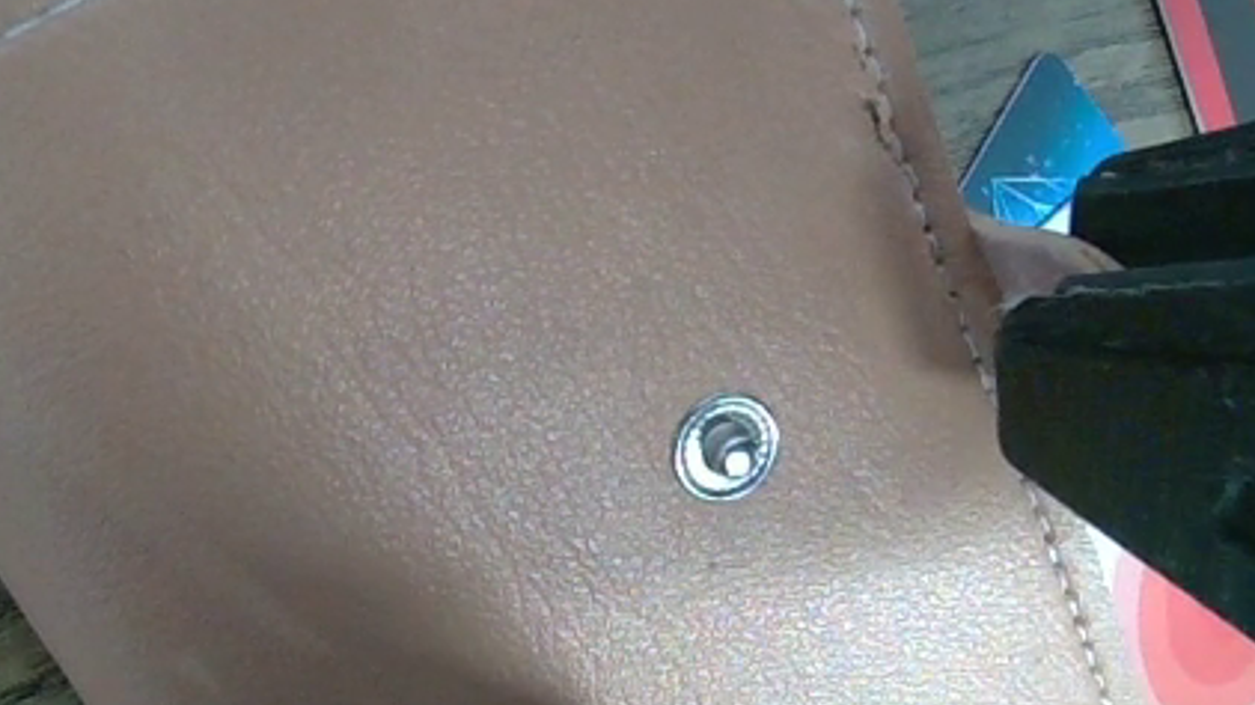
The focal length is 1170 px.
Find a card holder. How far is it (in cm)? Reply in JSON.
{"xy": [292, 257], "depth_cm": 7.8}
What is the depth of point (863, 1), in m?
0.08
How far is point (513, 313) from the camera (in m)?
0.08
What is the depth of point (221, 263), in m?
0.08
